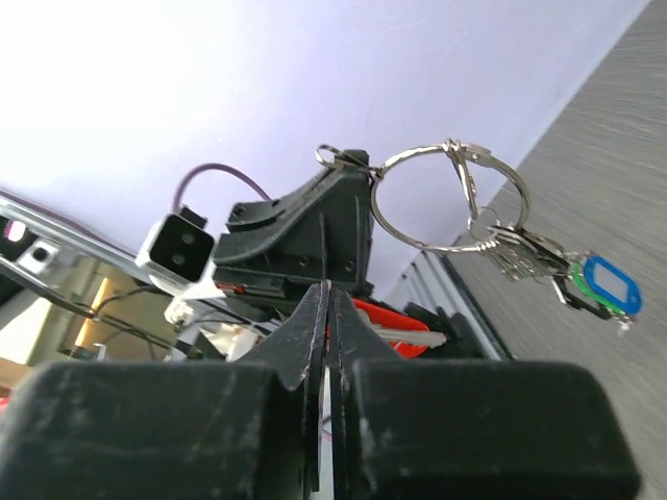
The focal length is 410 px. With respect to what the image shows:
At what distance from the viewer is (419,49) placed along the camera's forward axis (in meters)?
0.601

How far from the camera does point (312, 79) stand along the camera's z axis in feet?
2.021

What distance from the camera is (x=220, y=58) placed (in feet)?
1.962

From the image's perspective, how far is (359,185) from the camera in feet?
0.674

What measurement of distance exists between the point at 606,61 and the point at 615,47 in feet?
0.068

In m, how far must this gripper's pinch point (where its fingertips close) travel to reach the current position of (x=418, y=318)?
0.282

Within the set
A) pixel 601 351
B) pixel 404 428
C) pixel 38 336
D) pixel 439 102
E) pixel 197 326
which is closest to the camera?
pixel 404 428

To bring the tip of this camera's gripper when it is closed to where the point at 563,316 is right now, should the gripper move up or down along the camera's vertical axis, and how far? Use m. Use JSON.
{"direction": "down", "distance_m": 0.049}

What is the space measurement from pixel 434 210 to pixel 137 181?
506 mm

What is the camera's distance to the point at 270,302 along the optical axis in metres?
0.269

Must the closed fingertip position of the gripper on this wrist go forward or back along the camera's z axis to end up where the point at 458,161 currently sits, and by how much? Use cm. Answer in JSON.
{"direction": "forward", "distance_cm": 3.6}

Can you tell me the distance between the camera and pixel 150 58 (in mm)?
594

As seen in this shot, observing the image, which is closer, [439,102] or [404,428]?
[404,428]

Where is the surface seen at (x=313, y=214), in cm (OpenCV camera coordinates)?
(-1.2, -2.0, 22.6)

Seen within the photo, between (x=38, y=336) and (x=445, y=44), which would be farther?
(x=38, y=336)

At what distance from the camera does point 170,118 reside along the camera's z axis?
63.2 centimetres

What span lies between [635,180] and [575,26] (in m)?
0.316

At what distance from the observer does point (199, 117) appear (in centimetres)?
63.3

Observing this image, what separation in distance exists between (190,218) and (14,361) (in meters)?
4.137

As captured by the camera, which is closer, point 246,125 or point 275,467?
point 275,467

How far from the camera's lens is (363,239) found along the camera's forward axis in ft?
0.764

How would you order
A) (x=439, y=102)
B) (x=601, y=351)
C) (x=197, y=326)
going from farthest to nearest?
(x=197, y=326) > (x=439, y=102) > (x=601, y=351)

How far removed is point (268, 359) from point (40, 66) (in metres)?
0.722

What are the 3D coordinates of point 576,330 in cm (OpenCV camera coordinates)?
(23.0, 7.7, 38.6)

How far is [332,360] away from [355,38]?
1.999 ft

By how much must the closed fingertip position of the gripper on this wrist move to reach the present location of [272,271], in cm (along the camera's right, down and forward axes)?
(-3.7, -0.4, 10.8)

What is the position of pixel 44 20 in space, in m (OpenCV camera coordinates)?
(-0.408, -0.322, 0.567)
